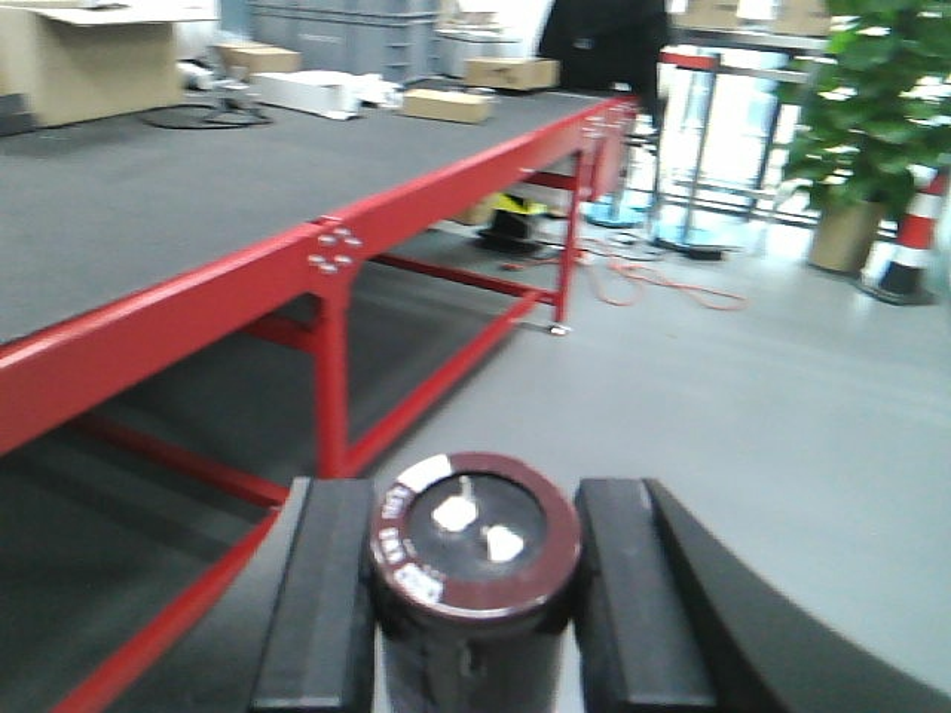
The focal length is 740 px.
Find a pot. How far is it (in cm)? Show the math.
Pixel: (843, 236)
Opposite edges: (832, 272), (855, 203)
Span in the image = sqrt((855 - 832)**2 + (272 - 203)**2) = 73 px
True span ~ 29.2 cm
Distance = focal length * true span / span in the image = 740 * 29.2 / 73 = 296.0 cm
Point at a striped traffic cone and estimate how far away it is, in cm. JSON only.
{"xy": [910, 245], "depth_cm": 276.0}
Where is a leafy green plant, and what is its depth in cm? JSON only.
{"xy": [870, 104], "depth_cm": 275.2}
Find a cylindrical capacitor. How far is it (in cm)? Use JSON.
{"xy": [473, 542], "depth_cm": 10.2}
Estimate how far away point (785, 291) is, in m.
2.917
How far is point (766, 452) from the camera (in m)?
1.944
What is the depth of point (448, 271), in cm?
268.7
